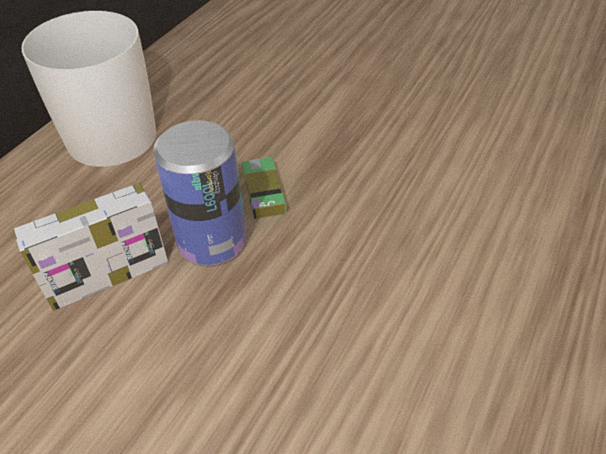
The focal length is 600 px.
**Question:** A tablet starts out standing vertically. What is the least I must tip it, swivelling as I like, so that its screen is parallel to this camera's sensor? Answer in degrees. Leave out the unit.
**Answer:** 47

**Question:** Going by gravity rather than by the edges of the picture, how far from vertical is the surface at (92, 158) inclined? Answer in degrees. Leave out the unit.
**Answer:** 5

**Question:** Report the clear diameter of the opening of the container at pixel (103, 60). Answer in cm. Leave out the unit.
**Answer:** 10.9

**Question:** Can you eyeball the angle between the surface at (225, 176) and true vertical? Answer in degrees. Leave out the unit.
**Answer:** 0

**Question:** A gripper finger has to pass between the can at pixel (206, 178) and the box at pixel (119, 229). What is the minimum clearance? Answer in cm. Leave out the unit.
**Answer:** 1.3

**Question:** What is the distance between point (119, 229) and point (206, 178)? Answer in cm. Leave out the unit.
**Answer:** 9.0

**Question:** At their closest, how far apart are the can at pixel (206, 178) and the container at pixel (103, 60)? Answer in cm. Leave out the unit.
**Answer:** 11.8

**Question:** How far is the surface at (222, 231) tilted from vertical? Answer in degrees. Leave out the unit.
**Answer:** 0

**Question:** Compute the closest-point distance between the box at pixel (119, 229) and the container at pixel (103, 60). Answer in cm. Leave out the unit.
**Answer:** 12.7

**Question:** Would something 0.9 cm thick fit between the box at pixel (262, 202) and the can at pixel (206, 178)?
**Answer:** Yes.

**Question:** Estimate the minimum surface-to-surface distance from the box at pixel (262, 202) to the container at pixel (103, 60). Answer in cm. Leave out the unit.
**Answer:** 11.4

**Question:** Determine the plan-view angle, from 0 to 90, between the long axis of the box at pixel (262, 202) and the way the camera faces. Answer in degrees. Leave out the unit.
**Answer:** 12

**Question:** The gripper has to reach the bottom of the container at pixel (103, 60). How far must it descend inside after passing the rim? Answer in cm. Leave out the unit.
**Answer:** 12.3

